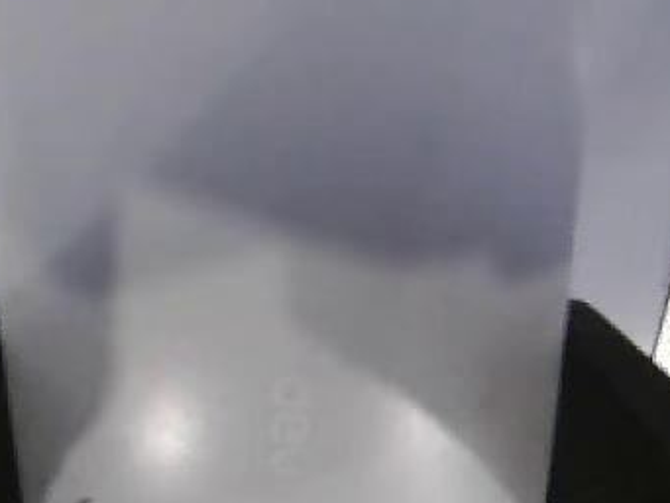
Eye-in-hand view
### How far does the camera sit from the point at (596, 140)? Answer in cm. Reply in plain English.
21.2 cm, roughly.

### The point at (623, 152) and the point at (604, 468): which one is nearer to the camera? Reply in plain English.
The point at (604, 468) is nearer.

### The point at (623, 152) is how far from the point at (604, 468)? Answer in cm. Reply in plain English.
Somewhere around 12.9 cm.

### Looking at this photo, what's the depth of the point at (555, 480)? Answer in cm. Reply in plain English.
It's 11.1 cm away.

